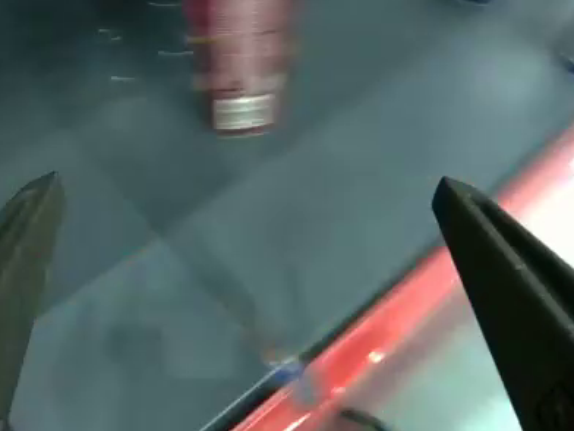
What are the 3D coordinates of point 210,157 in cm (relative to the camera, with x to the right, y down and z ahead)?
(-6.7, -4.9, 40.7)

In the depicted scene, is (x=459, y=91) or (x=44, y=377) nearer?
(x=44, y=377)

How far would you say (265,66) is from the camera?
36.5cm

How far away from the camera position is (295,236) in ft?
1.21

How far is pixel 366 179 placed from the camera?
0.40 metres

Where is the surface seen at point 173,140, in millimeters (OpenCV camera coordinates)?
(-101, -66, 415)

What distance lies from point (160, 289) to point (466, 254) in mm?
264

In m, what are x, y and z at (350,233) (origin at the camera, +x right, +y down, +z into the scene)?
(0.046, 0.014, 0.373)

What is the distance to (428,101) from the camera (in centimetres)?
45.1

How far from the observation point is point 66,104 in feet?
1.36

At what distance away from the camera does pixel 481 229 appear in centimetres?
11.0

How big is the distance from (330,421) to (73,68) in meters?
0.35

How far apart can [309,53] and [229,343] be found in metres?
0.30

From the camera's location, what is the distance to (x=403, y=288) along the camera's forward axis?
1.161 ft

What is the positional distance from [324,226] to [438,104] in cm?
16.6

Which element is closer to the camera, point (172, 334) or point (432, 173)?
point (172, 334)

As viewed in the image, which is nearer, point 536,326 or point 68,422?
point 536,326

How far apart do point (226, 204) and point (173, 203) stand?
0.04 meters

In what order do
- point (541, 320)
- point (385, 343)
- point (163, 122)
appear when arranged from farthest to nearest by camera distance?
point (163, 122), point (385, 343), point (541, 320)

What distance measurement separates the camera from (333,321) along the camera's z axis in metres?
0.34

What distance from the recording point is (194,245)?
361 millimetres

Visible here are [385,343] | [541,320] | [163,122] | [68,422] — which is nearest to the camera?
[541,320]

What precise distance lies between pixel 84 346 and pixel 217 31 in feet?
0.77
